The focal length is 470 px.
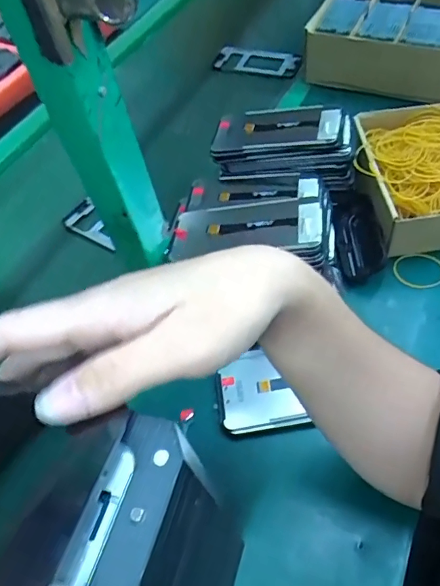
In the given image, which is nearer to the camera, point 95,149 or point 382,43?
point 95,149

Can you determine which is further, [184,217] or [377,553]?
[184,217]

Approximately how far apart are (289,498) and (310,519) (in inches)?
1.04

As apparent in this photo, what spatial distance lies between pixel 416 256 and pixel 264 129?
0.241 metres

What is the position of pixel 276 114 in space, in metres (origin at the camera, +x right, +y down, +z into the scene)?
(0.072, -0.222, 0.580)

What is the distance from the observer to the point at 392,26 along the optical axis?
727 millimetres

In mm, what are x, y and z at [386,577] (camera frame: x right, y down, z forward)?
(134, 228, 360)

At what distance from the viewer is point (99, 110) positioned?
35.0cm

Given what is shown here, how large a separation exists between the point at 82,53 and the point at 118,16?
51 mm

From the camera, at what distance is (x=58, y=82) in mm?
328

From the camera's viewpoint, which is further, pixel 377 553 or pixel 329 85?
pixel 329 85

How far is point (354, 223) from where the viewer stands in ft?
1.868

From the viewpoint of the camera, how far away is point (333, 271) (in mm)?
518

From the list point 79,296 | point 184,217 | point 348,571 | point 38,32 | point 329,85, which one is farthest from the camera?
point 329,85

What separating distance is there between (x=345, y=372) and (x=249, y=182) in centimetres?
35.9

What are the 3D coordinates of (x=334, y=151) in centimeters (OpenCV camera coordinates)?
(13.4, -16.5, 53.4)

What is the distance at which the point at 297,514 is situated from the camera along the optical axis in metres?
0.404

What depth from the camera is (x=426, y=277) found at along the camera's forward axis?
1.734 ft

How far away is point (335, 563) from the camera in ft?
1.226

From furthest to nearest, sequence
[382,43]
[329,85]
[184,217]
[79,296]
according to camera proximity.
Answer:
[329,85] → [382,43] → [184,217] → [79,296]

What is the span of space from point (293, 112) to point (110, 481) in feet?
1.643

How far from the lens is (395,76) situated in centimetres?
76.9

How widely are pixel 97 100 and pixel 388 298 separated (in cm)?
35.5
